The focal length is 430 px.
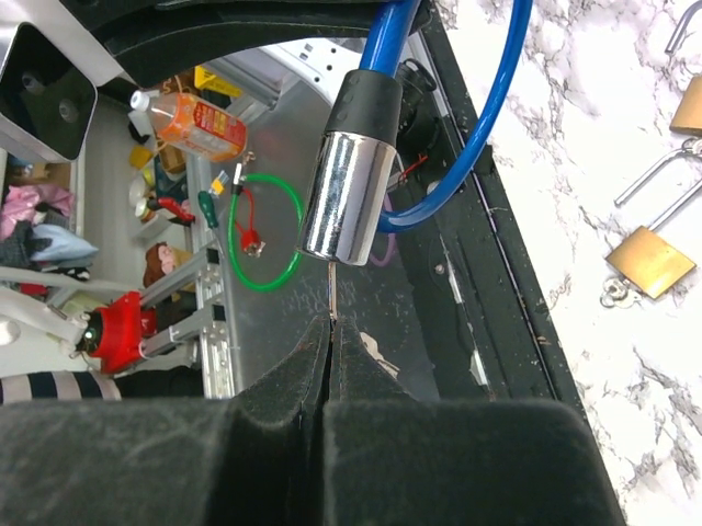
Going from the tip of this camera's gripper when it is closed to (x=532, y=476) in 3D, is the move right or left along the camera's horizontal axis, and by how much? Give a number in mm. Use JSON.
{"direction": "right", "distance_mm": 19}

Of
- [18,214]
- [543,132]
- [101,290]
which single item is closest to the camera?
[543,132]

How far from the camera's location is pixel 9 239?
162.7cm

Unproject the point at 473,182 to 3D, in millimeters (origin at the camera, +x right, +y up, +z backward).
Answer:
(149, 103, -535)

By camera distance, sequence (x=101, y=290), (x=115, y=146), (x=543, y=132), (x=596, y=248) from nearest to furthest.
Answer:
(x=596, y=248) → (x=543, y=132) → (x=101, y=290) → (x=115, y=146)

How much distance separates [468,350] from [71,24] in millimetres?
457

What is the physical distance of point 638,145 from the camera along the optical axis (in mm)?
427

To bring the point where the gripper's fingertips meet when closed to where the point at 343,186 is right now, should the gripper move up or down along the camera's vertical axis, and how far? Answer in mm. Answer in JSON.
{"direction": "up", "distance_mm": 43}

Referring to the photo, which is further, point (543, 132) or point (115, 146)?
point (115, 146)

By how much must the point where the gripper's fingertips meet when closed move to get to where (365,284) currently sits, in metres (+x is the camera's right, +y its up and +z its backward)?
(0.023, -0.007, -0.459)

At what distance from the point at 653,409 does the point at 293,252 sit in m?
0.513

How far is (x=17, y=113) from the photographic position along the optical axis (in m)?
0.158

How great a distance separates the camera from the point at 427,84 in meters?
0.556

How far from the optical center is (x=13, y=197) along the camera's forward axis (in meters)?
1.735

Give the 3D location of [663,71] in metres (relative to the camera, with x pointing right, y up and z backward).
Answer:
(0.309, 0.193, -0.425)

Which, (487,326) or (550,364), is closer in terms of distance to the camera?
(550,364)

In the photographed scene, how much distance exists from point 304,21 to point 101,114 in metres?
2.971

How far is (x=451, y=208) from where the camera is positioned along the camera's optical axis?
54.6 centimetres

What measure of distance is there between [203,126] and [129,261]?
192.3 centimetres

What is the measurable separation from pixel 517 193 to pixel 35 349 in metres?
1.853

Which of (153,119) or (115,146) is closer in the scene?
(153,119)

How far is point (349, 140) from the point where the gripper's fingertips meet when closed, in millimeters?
61

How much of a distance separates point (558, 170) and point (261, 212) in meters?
0.497

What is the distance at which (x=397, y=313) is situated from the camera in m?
0.568

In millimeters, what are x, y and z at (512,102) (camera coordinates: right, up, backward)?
(192, 197, -517)

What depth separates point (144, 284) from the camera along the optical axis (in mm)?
2081

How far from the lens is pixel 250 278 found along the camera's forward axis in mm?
764
